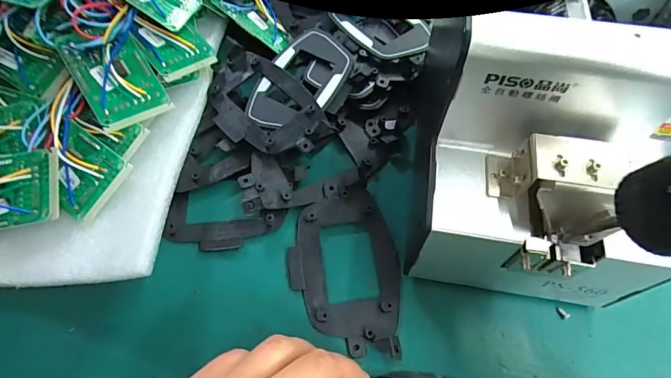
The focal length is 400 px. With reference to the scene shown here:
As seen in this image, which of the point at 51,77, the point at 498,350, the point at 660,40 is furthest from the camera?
the point at 51,77

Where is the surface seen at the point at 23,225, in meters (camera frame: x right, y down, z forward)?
(-0.199, 0.023, 0.257)

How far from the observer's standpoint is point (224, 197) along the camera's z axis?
0.961ft

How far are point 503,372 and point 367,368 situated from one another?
0.081 metres

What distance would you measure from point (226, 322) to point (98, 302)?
84mm

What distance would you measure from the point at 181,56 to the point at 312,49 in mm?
105

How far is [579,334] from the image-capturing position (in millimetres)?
250

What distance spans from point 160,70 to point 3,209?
138 mm

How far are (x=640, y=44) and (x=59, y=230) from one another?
330 mm

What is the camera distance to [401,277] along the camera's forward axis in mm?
266

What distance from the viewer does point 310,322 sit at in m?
0.249

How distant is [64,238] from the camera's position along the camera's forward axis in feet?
0.845

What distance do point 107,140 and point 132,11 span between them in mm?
100

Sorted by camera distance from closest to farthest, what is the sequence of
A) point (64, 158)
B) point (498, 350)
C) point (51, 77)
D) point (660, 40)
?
point (660, 40) < point (498, 350) < point (64, 158) < point (51, 77)

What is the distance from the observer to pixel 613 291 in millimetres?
227

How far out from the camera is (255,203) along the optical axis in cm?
27.4

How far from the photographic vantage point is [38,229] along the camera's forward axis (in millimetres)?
257

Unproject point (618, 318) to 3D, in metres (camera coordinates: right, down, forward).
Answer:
(0.176, 0.080, 0.250)

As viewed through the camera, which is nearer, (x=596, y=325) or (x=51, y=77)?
(x=596, y=325)

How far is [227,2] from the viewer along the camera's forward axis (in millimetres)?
351

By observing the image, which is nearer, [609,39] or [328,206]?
[609,39]

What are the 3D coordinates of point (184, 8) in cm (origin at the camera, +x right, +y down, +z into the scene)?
(-12.0, -14.3, 32.1)
